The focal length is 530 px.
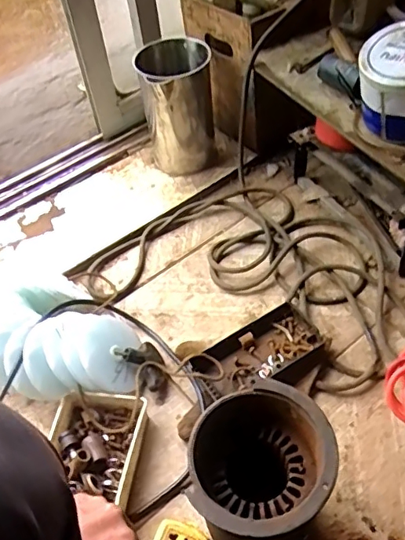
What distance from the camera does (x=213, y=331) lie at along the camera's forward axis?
81.0 centimetres

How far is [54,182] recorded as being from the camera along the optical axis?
3.424 ft

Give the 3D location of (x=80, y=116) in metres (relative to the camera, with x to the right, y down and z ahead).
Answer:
(-0.262, -0.329, 1.163)

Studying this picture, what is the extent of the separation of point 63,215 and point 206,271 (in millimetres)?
300

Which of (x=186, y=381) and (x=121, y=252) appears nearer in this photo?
(x=186, y=381)

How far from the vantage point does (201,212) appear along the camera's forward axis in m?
0.97

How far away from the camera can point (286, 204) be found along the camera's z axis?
38.67 inches

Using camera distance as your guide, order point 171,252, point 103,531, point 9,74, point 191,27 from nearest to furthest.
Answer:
1. point 103,531
2. point 171,252
3. point 191,27
4. point 9,74

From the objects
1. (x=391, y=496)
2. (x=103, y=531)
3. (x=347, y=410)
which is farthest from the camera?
(x=347, y=410)

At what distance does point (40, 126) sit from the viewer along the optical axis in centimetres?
114.8

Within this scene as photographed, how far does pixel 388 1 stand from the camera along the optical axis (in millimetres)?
891

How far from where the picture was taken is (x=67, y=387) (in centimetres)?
71.5

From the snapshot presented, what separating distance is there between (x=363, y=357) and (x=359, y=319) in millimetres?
69

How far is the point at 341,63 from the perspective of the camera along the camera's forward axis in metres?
0.78

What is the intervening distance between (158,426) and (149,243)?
1.117ft

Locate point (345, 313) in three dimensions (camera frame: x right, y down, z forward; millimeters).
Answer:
(220, 67, 814)

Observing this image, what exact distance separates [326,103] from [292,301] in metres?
0.30

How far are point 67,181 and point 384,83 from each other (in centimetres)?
62.3

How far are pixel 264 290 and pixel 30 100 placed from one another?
27.00 inches

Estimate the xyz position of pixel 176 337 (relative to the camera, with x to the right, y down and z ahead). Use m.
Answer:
(-0.039, 0.103, 0.812)

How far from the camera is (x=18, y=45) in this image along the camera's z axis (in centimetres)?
127.9

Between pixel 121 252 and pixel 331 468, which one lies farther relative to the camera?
pixel 121 252

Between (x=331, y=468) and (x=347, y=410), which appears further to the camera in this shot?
(x=347, y=410)
